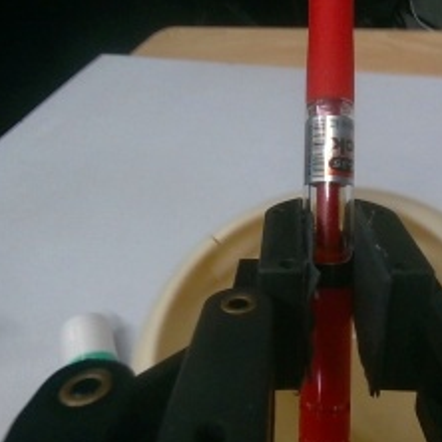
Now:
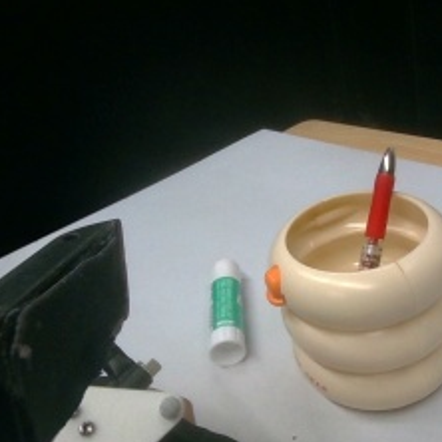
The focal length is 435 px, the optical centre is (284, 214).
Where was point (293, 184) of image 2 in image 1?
[162, 137]
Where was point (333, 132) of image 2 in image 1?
[200, 42]
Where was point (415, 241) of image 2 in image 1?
hidden
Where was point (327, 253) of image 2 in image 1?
hidden
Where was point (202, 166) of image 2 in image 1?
[23, 131]
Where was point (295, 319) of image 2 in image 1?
out of view
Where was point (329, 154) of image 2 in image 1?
[202, 79]
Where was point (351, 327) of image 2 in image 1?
out of view
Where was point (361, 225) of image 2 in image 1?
hidden
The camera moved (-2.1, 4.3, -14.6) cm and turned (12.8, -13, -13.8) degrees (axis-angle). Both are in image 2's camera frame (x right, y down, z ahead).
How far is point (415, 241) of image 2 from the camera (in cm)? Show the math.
Same point in image 1: hidden, so can't triangulate
Estimated depth ≈ 26.4 cm
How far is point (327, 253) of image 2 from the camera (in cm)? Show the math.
Same point in image 1: hidden, so can't triangulate
Estimated depth ≈ 28.8 cm
